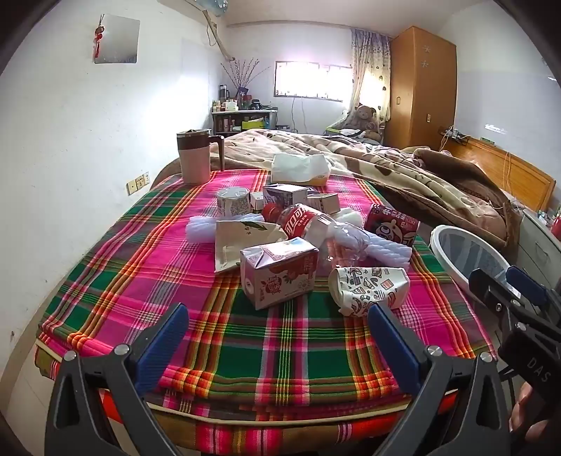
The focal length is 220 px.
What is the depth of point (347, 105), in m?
2.213
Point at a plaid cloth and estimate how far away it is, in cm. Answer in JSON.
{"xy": [245, 333], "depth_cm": 18.4}
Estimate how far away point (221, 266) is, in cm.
25.5
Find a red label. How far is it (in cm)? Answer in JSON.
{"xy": [309, 225], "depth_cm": 25.2}
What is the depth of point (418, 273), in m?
0.256
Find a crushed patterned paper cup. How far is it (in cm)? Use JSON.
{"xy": [370, 286], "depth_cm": 20.3}
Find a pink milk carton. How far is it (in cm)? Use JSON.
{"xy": [279, 272], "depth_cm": 19.7}
